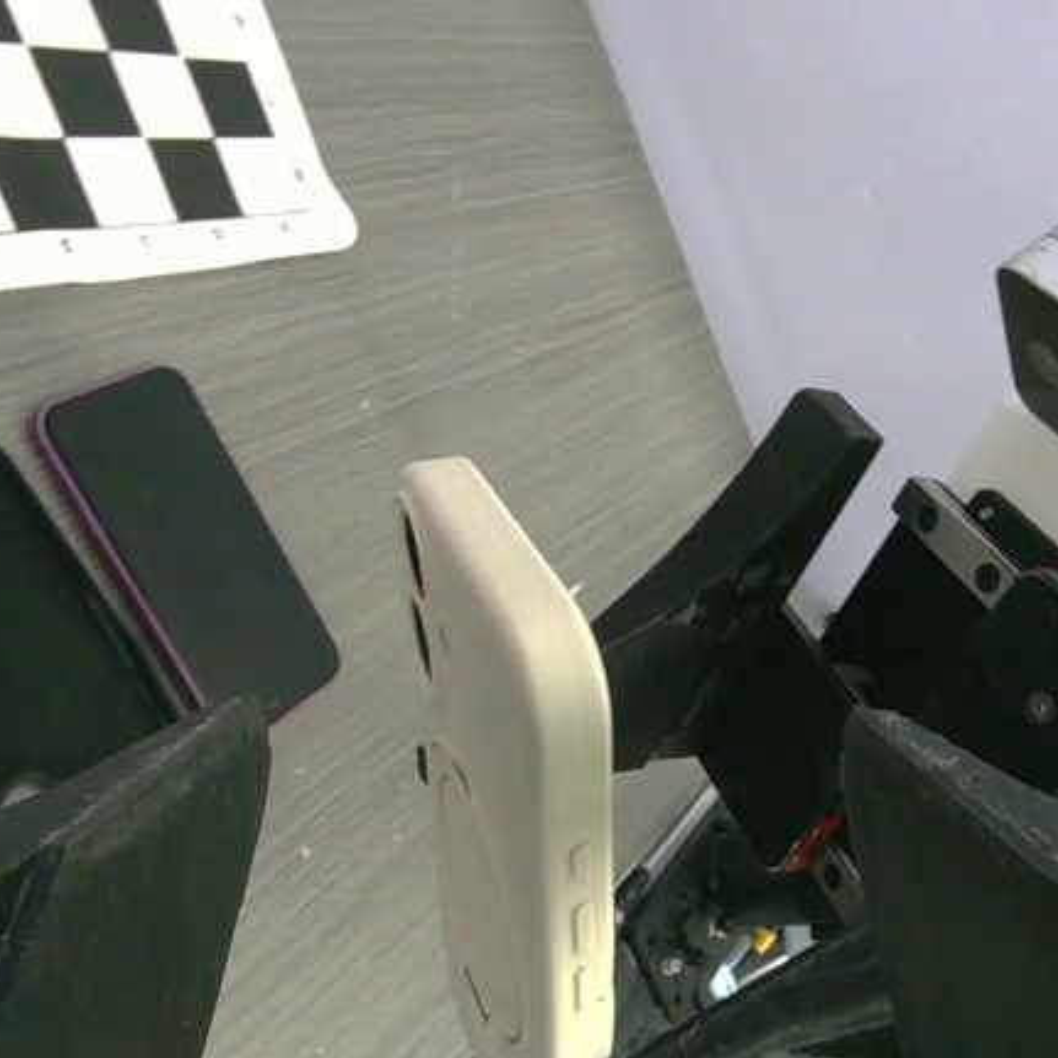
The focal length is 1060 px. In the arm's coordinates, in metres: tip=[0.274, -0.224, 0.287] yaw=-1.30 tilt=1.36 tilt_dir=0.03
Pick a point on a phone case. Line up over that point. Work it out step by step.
Phone case: at (506, 651)
Spot straight below the gripper: (547, 722)
Offset right in the image ≈ -0.010 m
Offset up in the image ≈ 0.007 m
Image right, in the arm's axes = (cos(yaw), sin(yaw)) = (cos(-1.30), sin(-1.30)) = (0.267, -0.964)
Image up, in the arm's axes = (-sin(yaw), cos(yaw)) = (0.964, 0.267)
Move = offset right · image right + offset up · image up = -0.010 · (0.267, -0.964) + 0.007 · (0.964, 0.267) = (0.004, 0.012) m
Target = tip + move = (0.274, -0.224) + (0.004, 0.012) = (0.278, -0.212) m
Distance to move = √(0.004² + 0.012²) = 0.013 m
Lined up to begin with (within 0.02 m)? 0.013 < 0.02, so yes
